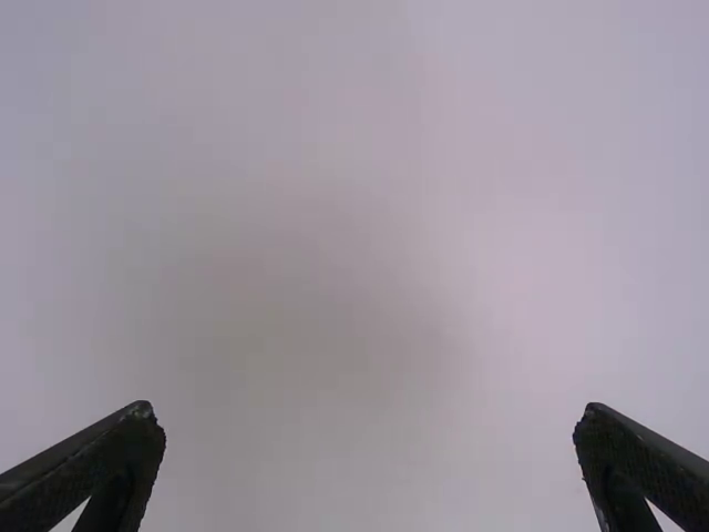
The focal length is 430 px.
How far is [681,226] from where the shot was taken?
0.197 metres

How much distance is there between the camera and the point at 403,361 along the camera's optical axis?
8.08 inches

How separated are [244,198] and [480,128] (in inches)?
4.56

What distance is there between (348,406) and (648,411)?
141 mm

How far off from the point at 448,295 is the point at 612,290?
76 millimetres

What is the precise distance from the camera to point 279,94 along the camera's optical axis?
8.05 inches

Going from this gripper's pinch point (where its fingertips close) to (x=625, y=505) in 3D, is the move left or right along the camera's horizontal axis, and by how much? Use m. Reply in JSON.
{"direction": "right", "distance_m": 0.049}

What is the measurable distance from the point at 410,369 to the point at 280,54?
0.529ft

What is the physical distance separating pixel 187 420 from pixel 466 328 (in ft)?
0.468

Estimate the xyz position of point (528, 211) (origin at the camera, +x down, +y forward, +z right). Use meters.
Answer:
(-0.027, 0.200, 0.077)

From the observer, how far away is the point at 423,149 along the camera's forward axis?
7.95 inches

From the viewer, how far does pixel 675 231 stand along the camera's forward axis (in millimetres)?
197

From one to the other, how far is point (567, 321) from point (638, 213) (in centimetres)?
6.0

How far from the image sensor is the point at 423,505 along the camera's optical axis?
20.7cm

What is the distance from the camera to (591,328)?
7.90 inches

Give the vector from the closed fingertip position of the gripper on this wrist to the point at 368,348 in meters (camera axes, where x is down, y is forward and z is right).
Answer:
(0.003, 0.111, 0.002)

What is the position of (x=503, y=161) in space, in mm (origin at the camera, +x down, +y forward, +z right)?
(-51, 200, 65)

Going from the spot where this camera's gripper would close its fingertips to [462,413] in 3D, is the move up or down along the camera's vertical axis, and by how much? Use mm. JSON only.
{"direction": "down", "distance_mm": 34}

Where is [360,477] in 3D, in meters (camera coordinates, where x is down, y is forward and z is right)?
(0.100, 0.208, -0.002)

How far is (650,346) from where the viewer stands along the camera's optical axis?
7.86 inches

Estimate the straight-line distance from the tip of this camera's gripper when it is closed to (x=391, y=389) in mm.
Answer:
114

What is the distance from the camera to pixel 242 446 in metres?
0.210
